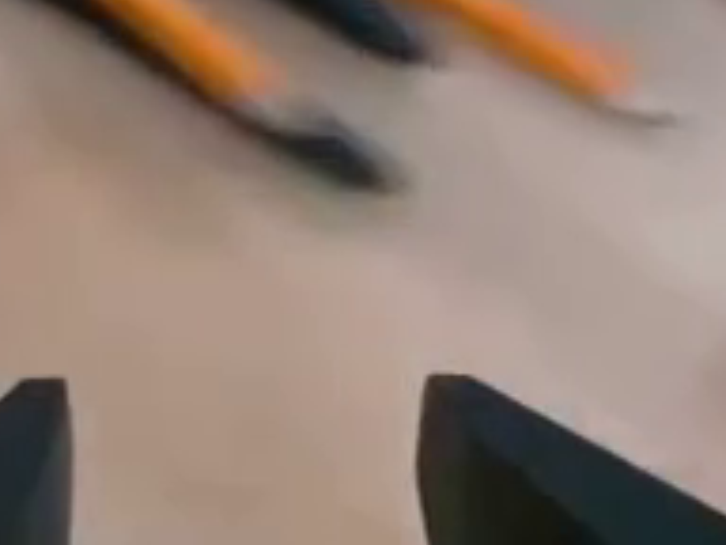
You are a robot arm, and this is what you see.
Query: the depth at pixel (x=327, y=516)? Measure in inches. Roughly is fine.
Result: 8 in
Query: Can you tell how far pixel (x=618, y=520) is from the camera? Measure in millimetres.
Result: 82 mm
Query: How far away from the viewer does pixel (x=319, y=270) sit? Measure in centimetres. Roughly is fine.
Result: 21 cm
